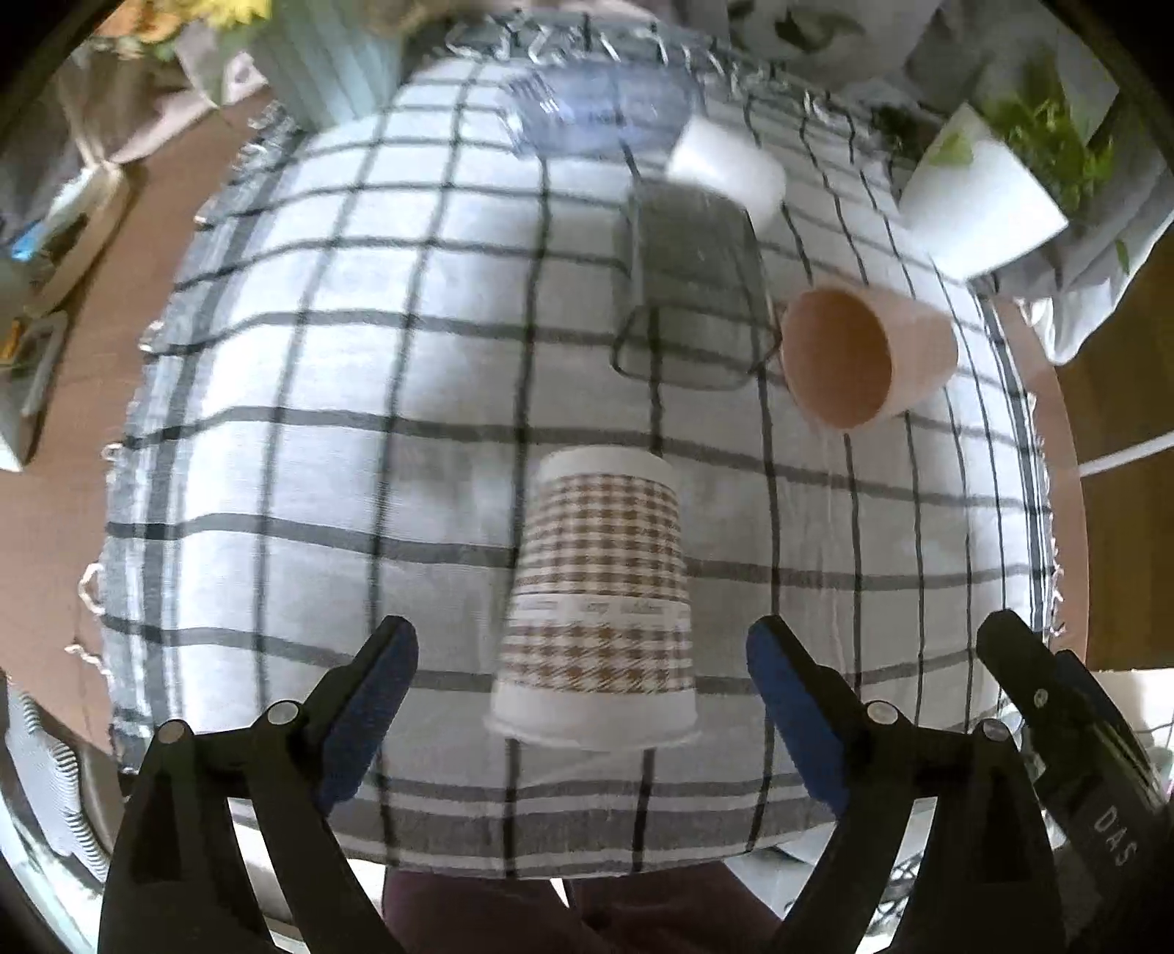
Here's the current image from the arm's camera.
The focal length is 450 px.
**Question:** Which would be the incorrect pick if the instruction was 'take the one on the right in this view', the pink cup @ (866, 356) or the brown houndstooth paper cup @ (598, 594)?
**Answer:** the brown houndstooth paper cup

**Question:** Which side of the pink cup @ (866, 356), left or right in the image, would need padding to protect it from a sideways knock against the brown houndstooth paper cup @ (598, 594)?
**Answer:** left

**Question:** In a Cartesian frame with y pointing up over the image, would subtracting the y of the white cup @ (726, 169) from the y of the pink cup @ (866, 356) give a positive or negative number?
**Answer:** negative

